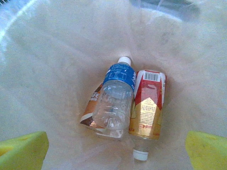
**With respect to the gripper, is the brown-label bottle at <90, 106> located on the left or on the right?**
left

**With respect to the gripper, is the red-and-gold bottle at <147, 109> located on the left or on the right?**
right

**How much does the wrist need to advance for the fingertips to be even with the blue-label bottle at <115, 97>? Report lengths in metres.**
0.143 metres

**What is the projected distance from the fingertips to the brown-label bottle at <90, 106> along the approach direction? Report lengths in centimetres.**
17.5 centimetres

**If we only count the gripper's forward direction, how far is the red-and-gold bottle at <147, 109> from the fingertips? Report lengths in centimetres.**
15.8 centimetres

